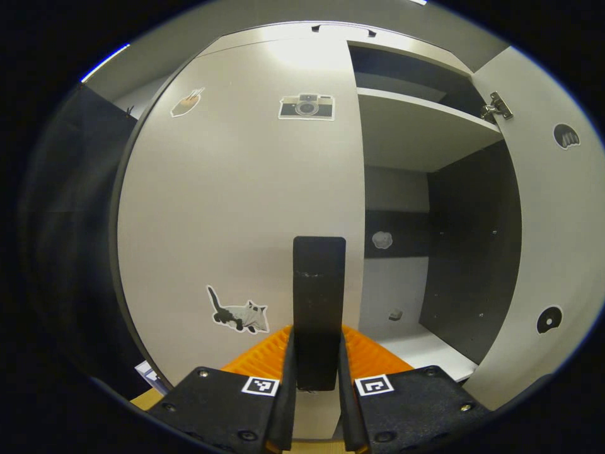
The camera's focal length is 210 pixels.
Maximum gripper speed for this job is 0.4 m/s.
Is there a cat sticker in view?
Yes, there is a cat sticker on the pale panel.
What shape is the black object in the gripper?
It is a long, upright rectangular block shape.
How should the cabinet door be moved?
Swing it slowly on its hinges without forcing it.
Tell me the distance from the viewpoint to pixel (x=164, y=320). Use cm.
14.9 cm
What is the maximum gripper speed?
0.4 m/s
